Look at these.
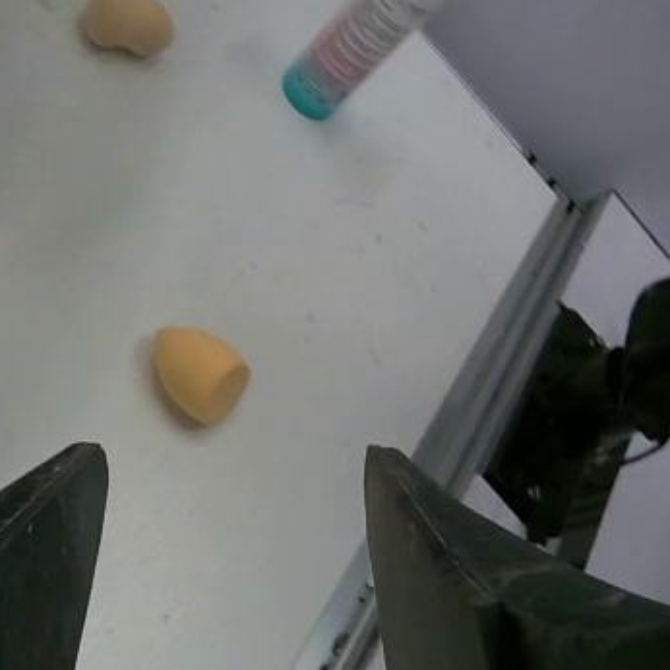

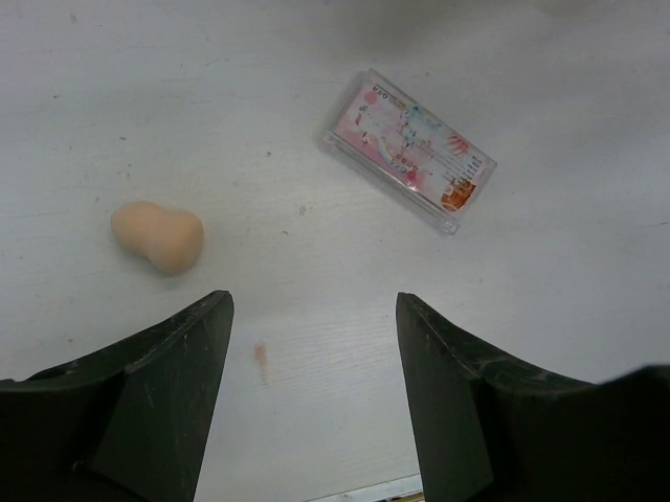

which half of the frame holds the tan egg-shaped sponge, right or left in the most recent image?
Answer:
left
